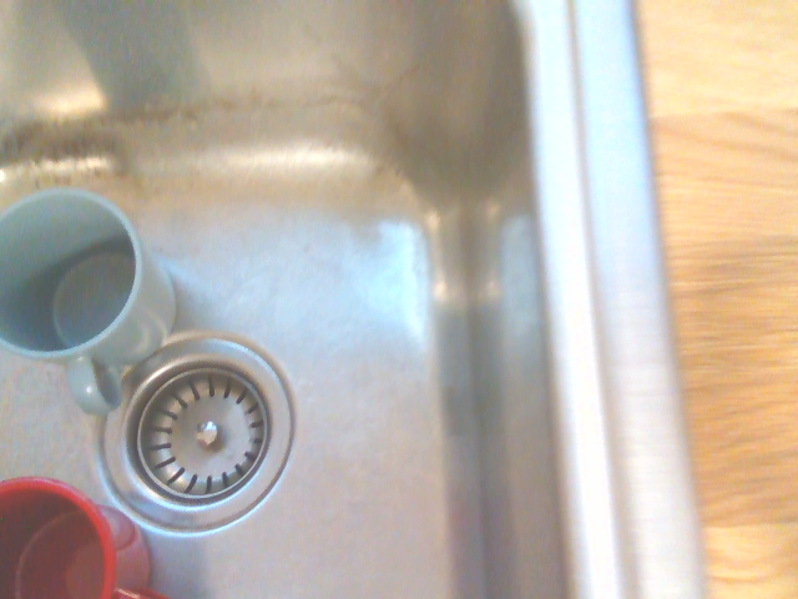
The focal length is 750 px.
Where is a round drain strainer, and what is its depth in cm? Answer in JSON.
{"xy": [203, 427], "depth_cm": 46.3}
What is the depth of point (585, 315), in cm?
26.4
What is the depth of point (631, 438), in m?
0.253
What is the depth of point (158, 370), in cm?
46.6
